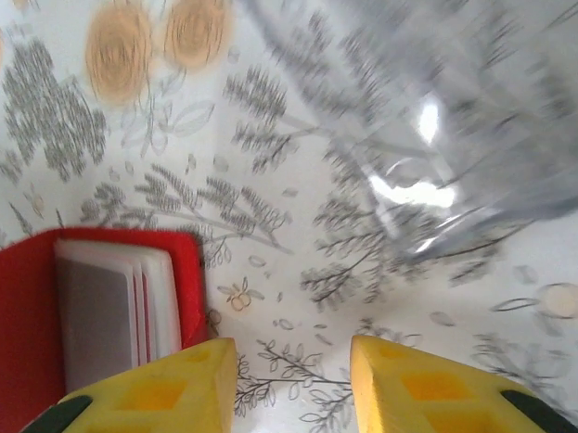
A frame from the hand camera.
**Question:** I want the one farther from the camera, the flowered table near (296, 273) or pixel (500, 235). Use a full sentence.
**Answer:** Comparing how far the flowered table near (296, 273) and pixel (500, 235) are from the camera, the farther is the flowered table near (296, 273).

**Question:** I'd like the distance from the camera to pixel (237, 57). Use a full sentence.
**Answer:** In camera coordinates, pixel (237, 57) has a depth of 4.8 inches.

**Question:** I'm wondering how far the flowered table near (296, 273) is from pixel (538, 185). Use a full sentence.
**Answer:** A straight line from pixel (538, 185) to the flowered table near (296, 273) would be 2.8 inches long.

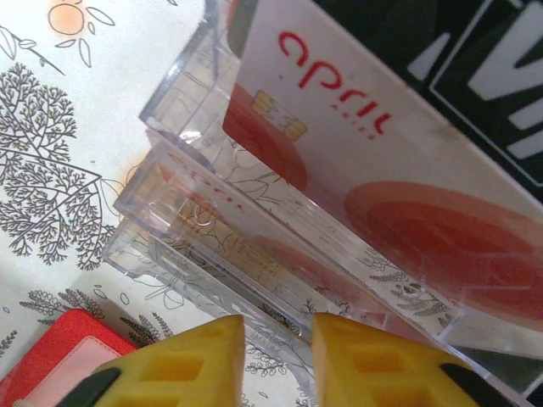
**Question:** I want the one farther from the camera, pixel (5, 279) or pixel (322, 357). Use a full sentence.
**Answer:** Comparing how far pixel (5, 279) and pixel (322, 357) are from the camera, the farther is pixel (5, 279).

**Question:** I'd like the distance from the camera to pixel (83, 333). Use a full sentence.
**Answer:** In camera coordinates, pixel (83, 333) has a depth of 5.0 inches.

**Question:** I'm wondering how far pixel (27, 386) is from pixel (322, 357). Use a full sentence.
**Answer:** A straight line from pixel (322, 357) to pixel (27, 386) would be 5.1 inches long.

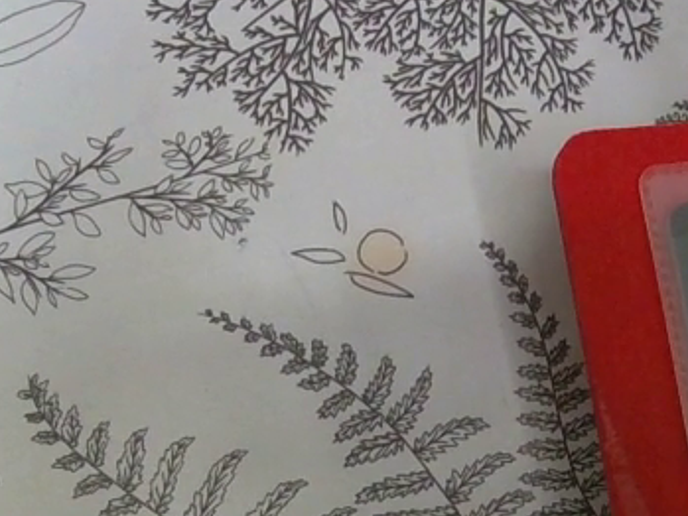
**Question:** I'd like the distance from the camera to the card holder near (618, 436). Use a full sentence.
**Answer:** In camera coordinates, the card holder near (618, 436) has a depth of 3.8 inches.

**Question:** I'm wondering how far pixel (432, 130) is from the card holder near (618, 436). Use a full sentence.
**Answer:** A straight line from the card holder near (618, 436) to pixel (432, 130) would be 2.1 inches long.

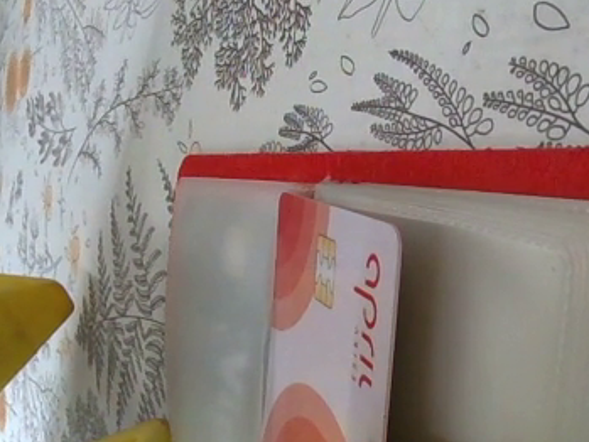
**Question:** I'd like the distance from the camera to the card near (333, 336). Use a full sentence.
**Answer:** In camera coordinates, the card near (333, 336) has a depth of 3.9 inches.

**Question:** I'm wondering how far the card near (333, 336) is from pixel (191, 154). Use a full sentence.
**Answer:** A straight line from pixel (191, 154) to the card near (333, 336) would be 3.7 inches long.

